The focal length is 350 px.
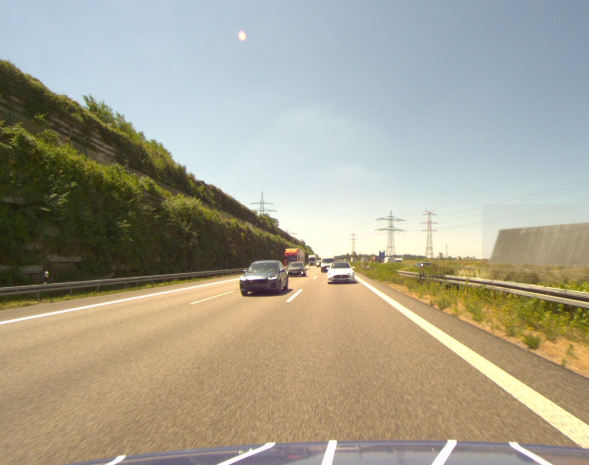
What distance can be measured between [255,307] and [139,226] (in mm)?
21547

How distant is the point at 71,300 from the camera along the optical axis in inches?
706

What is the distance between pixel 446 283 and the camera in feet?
45.9

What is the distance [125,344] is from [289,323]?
12.5 ft

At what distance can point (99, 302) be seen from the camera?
55.7ft

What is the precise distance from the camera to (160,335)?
8.75 metres

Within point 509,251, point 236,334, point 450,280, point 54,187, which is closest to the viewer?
point 236,334

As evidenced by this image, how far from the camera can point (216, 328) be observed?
29.5 feet

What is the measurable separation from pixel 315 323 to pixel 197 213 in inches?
1522

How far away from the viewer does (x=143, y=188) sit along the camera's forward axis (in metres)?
34.1

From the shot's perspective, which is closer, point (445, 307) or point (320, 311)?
point (445, 307)

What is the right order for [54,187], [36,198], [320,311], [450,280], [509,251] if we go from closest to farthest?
[320,311] < [450,280] < [36,198] < [54,187] < [509,251]

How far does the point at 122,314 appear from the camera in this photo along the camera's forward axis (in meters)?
12.3

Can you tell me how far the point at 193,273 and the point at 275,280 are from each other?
2402 centimetres

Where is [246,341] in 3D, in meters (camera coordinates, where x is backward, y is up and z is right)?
(-7.44, -2.32, -0.99)

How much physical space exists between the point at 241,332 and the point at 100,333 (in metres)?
3.64

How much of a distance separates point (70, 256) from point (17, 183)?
4.74 meters

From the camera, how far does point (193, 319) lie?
425 inches

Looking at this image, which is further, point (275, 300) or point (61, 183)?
point (61, 183)

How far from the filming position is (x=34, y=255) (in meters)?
20.6

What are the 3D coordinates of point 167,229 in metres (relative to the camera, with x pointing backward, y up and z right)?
(-36.22, 0.13, -12.12)

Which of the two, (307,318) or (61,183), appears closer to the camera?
(307,318)

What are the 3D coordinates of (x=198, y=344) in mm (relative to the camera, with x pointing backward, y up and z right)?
(-7395, -2337, -1945)
